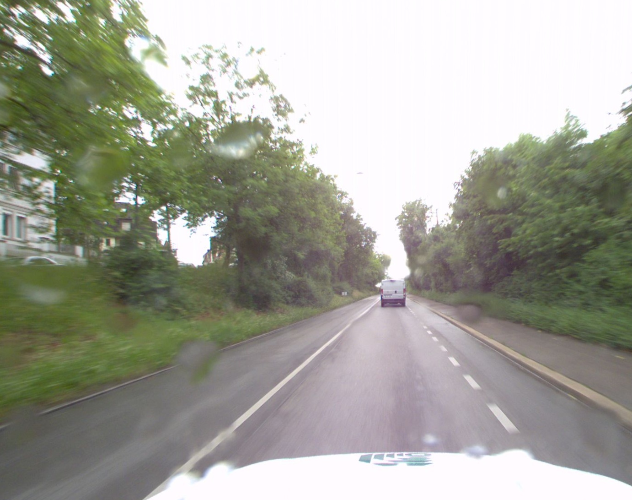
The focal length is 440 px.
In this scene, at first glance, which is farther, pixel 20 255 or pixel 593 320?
pixel 20 255

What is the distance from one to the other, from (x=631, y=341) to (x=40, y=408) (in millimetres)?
9702

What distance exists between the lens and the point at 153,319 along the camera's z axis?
578 inches

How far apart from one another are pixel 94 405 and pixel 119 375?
1.69 m

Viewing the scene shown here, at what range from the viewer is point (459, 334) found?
13128 millimetres

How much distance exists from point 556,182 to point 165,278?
13.7 meters

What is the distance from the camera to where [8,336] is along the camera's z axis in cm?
1044

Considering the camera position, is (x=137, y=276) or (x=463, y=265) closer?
(x=137, y=276)

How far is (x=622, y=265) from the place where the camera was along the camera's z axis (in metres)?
9.02

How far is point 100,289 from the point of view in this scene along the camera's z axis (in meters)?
15.2

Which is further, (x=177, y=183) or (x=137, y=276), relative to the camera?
(x=177, y=183)

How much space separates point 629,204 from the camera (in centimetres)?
965

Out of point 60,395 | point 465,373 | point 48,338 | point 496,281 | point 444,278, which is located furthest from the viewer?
point 444,278

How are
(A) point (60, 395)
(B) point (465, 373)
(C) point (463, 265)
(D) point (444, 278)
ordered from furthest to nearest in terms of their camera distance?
(D) point (444, 278) > (C) point (463, 265) > (A) point (60, 395) > (B) point (465, 373)

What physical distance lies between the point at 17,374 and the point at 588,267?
40.1 feet

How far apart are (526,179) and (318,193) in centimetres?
1245

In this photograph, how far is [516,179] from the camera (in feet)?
46.9

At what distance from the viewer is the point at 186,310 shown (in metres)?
16.5

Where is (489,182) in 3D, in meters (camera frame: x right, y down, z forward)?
(6.71, -2.54, 16.31)

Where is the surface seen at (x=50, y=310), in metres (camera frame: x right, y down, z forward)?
(-6.31, 1.52, 12.03)

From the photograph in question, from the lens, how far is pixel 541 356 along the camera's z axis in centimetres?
759

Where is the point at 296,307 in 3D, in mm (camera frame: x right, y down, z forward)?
(-1099, 3966, 31207)

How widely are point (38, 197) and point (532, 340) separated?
14536mm
